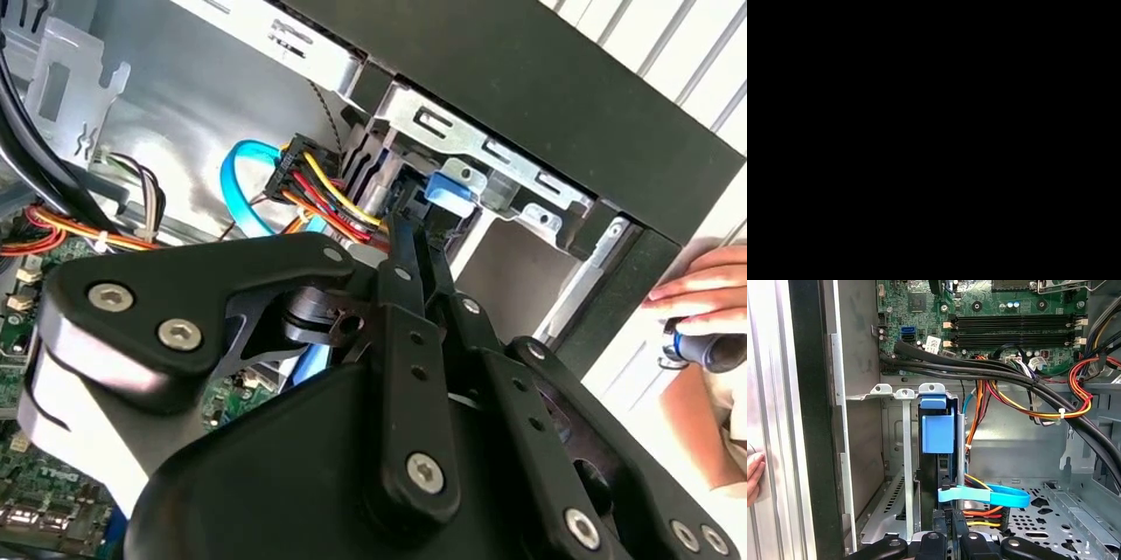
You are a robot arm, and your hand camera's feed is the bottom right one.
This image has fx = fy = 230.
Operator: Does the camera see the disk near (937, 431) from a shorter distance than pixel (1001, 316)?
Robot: yep
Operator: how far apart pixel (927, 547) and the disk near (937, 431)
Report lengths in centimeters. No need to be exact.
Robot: 8 centimeters
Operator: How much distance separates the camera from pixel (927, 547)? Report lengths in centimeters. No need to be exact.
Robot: 10 centimeters
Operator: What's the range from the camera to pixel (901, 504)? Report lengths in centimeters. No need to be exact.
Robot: 24 centimeters
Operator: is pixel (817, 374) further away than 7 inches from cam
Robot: nope
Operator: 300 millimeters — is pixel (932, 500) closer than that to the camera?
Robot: yep
